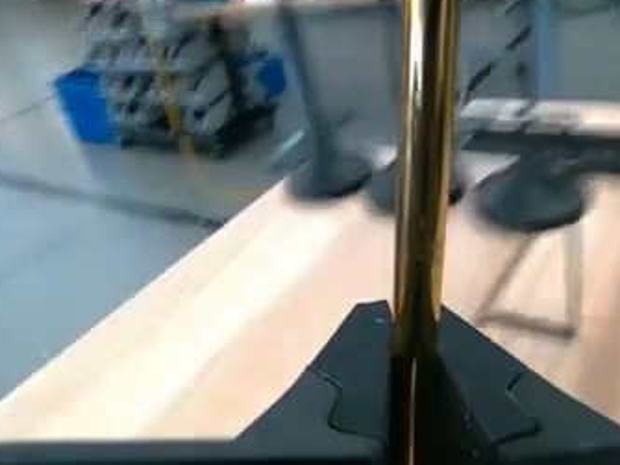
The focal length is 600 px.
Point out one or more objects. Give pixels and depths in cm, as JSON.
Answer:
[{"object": "gold candle stick holder", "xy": [426, 104], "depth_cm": 7.2}]

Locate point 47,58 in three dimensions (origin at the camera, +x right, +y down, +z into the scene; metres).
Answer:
(-2.204, -1.466, 5.143)

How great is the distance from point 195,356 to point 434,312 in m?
0.23

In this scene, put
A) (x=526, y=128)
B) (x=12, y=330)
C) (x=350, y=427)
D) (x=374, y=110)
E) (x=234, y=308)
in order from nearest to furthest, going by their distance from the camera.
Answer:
1. (x=350, y=427)
2. (x=234, y=308)
3. (x=526, y=128)
4. (x=12, y=330)
5. (x=374, y=110)

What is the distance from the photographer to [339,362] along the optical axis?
0.08m

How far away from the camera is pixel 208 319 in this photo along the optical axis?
0.32 meters

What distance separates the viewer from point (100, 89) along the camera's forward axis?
10.905ft

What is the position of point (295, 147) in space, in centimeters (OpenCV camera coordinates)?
(-6.7, -41.6, 294.0)

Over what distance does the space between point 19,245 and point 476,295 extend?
9.138 ft

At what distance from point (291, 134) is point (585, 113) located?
2.42 meters

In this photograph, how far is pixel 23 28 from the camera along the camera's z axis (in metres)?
5.81

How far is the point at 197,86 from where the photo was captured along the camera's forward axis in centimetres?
287.9

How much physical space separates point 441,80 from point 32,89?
531.0cm

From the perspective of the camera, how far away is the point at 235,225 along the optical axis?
40.8cm

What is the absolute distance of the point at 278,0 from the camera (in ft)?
7.34

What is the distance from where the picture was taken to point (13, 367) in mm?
1977

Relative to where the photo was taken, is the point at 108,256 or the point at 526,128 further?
the point at 108,256

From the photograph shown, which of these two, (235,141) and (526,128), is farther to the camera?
(235,141)
